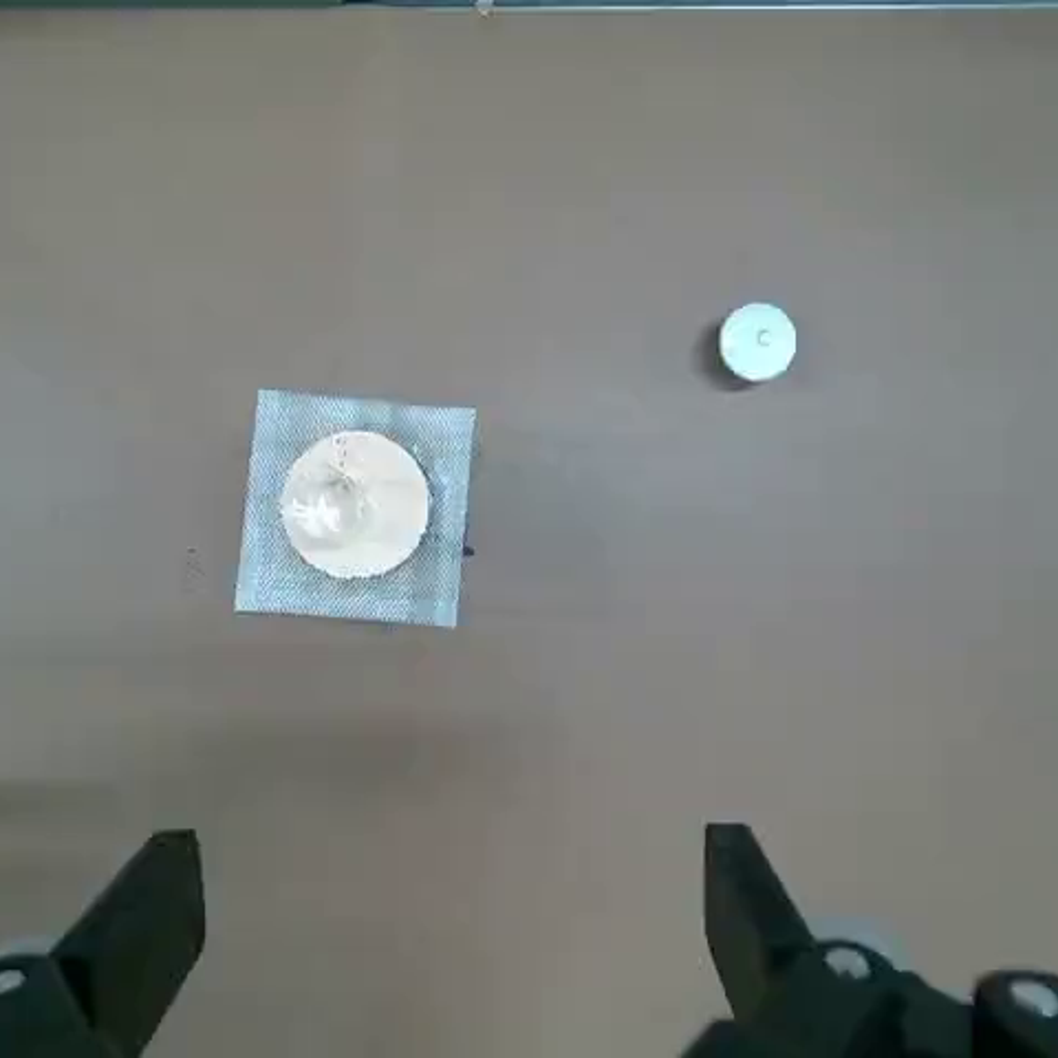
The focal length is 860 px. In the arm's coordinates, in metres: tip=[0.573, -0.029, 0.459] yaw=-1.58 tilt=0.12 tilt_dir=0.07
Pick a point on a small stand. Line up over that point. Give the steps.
Small stand: at (358, 503)
Spot straight below the gripper: (504, 612)
Offset right in the image ≈ -0.080 m
Offset up in the image ≈ 0.074 m
Image right, in the arm's axes = (cos(yaw), sin(yaw)) = (cos(-1.58), sin(-1.58)) = (-0.009, -1.000)
Image up, in the arm's axes = (-sin(yaw), cos(yaw)) = (1.000, -0.009)
Move = offset right × image right + offset up × image up = -0.080 × (-0.009, -1.000) + 0.074 × (1.000, -0.009) = (0.075, 0.079) m
Target = tip + move = (0.573, -0.029) + (0.075, 0.079) = (0.648, 0.050) m
Length of the move = √(0.075² + 0.079²) = 0.109 m
Lined up before moving (within 0.02 m)? 0.109 ≥ 0.02, so no
